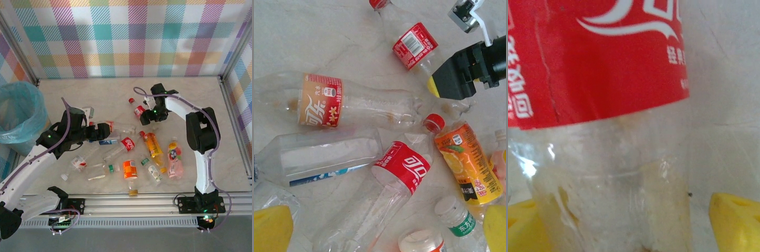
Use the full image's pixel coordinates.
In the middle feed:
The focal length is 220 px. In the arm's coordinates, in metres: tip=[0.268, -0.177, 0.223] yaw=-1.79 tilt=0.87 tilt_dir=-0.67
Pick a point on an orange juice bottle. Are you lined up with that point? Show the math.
Orange juice bottle: at (467, 167)
Going straight down, the gripper lands at: (311, 207)
Gap right in the image ≈ 0.211 m
Gap up in the image ≈ 0.054 m
Image right, in the arm's axes = (cos(yaw), sin(yaw)) = (cos(-1.79), sin(-1.79)) = (-0.217, -0.976)
Image up, in the arm's axes = (-sin(yaw), cos(yaw)) = (0.976, -0.217)
Move = gap right · image right + gap up · image up = 0.211 · (-0.217, -0.976) + 0.054 · (0.976, -0.217) = (0.007, -0.218) m
Target = tip + move = (0.268, -0.177) + (0.007, -0.218) = (0.275, -0.395) m
Length of the move = √(0.007² + (-0.218)²) = 0.218 m
Lined up (within 0.02 m)? 0.218 ≥ 0.02, so no
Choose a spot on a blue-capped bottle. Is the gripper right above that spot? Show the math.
Blue-capped bottle: at (317, 158)
Going straight down, the gripper lands at: (311, 207)
Gap right in the image ≈ -0.006 m, after correcting for the viewing angle (in raw pixels, the point is right of the landing spot)
Gap up in the image ≈ 0.051 m
Image right, in the arm's axes = (cos(yaw), sin(yaw)) = (cos(-1.79), sin(-1.79)) = (-0.217, -0.976)
Image up, in the arm's axes = (-sin(yaw), cos(yaw)) = (0.976, -0.217)
Move = gap right · image right + gap up · image up = -0.006 · (-0.217, -0.976) + 0.051 · (0.976, -0.217) = (0.051, -0.005) m
Target = tip + move = (0.268, -0.177) + (0.051, -0.005) = (0.319, -0.182) m
Length of the move = √(0.051² + (-0.005)²) = 0.051 m
Lined up (within 0.02 m)? 0.051 ≥ 0.02, so no
